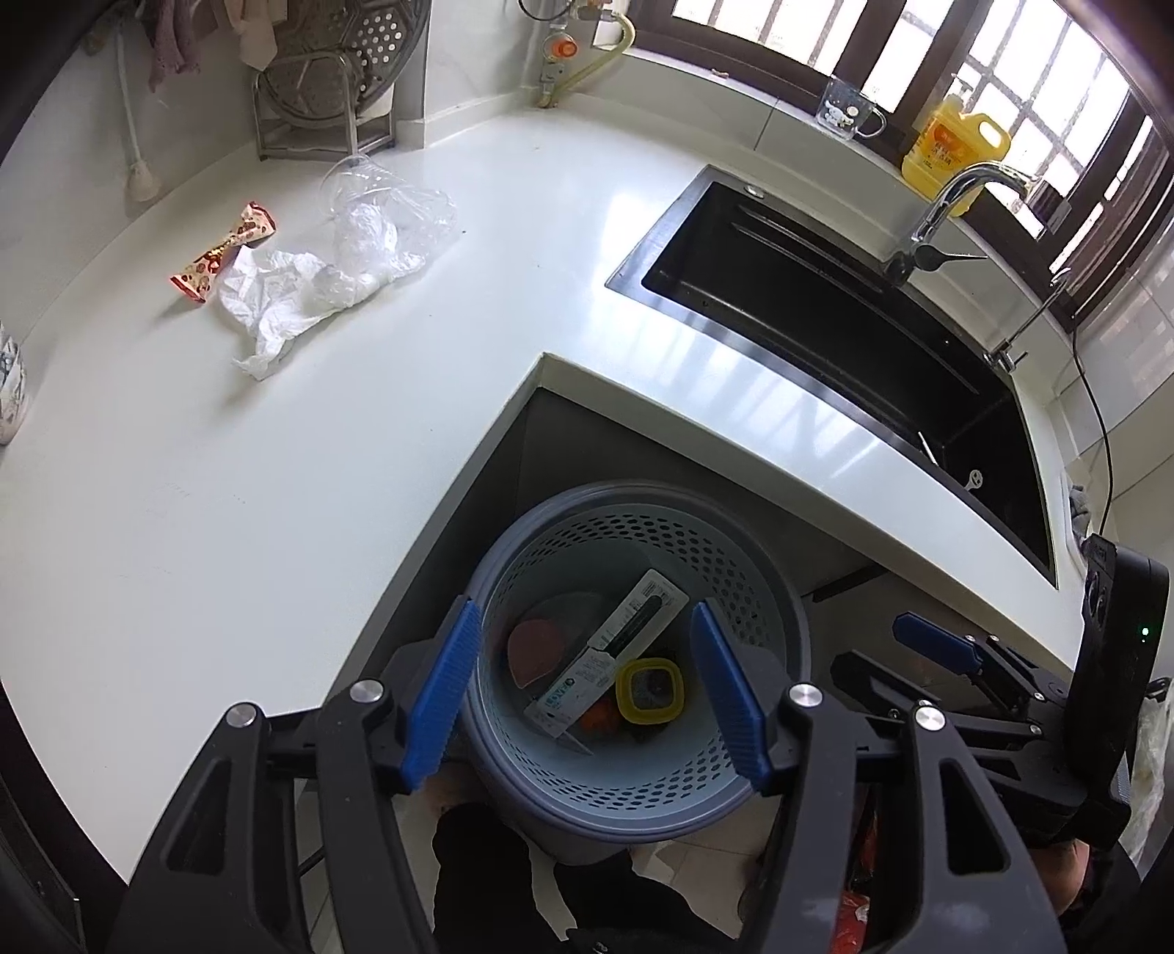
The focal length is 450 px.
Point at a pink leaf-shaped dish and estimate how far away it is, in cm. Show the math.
Location: (535, 646)
Opposite edges: (522, 622), (547, 674)
Size in the image = √((547 − 522)² + (674 − 622)²) = 58 px
True size ≈ 6.6 cm
Distance = focal length × true size / size in the image = 450 × 6.6 / 58 = 51.2 cm
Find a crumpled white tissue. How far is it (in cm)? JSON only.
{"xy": [279, 298], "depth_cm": 25.2}
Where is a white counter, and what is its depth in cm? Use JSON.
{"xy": [294, 478], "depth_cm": 22.1}
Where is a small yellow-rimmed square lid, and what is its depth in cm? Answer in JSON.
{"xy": [650, 687], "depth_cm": 45.4}
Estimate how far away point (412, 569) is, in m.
0.23
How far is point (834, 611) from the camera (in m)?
0.44
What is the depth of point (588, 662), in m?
0.45
